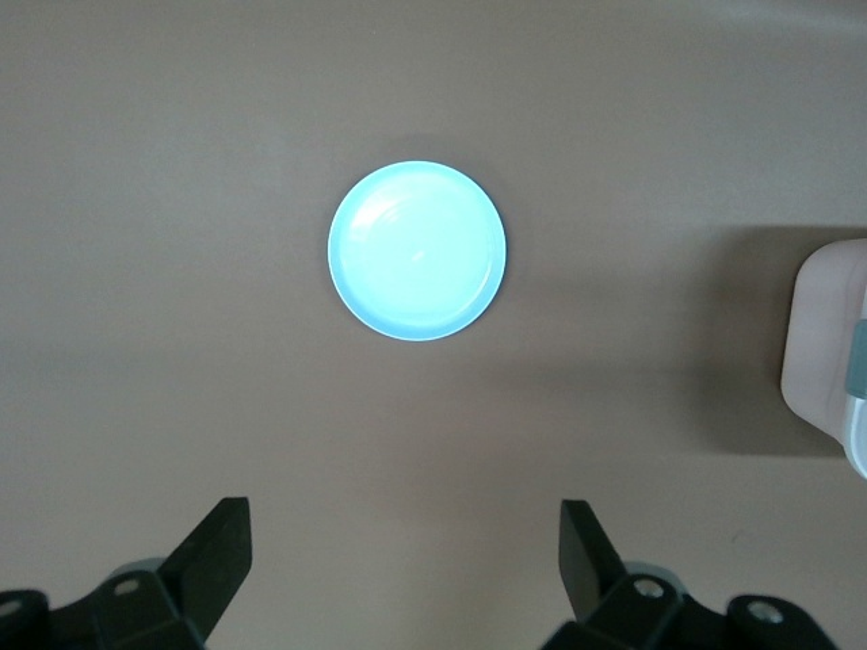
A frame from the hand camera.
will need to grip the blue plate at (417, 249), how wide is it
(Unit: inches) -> 7.4
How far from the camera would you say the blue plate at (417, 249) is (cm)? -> 56.0
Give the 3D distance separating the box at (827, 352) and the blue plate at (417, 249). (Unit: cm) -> 40.7
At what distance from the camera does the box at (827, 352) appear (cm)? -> 48.8
